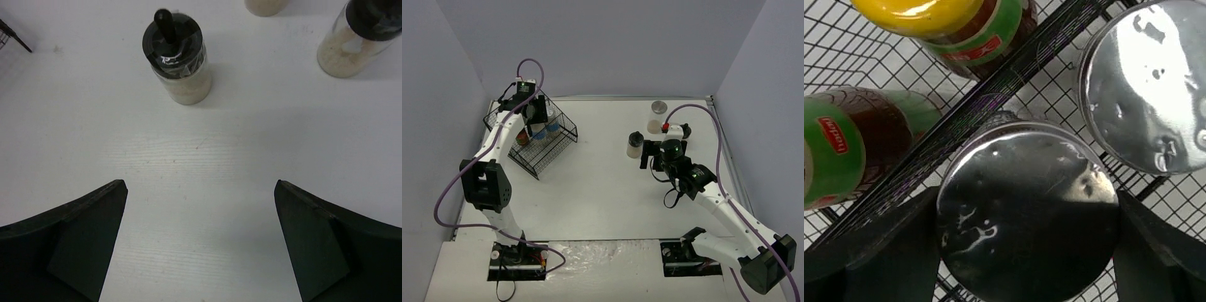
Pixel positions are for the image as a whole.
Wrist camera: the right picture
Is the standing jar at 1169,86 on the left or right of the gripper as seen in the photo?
Right.
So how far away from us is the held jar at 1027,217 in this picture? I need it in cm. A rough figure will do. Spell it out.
Twelve centimetres.
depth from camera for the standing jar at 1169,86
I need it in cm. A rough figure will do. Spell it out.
Thirteen centimetres.
